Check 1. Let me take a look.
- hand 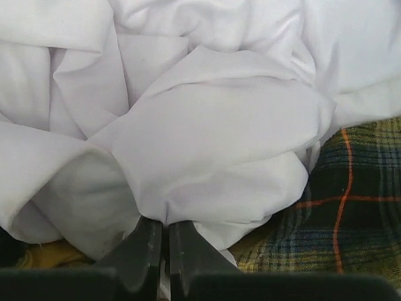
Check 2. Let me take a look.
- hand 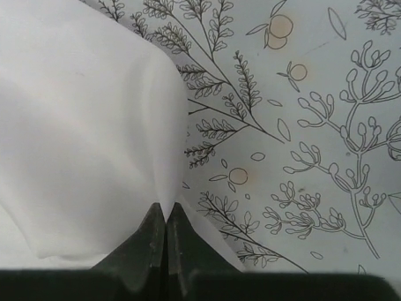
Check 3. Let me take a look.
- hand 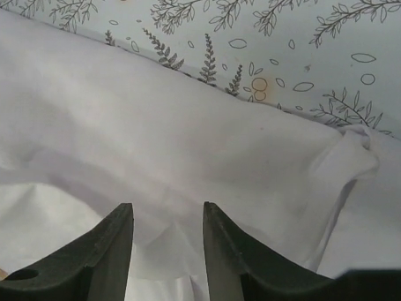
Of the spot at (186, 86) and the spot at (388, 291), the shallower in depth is the spot at (388, 291).
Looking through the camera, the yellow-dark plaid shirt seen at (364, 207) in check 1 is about 164 millimeters away.
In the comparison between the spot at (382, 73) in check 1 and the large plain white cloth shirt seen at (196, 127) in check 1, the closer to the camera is the large plain white cloth shirt seen at (196, 127) in check 1.
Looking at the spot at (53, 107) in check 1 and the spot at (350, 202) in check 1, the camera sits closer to the spot at (53, 107) in check 1.
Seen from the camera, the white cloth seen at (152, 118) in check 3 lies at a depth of 231 millimeters.
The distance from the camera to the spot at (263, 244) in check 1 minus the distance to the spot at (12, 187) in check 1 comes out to 44 millimeters.
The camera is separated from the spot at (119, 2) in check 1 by 133 millimeters.
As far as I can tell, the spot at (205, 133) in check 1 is 128 millimeters from the camera.
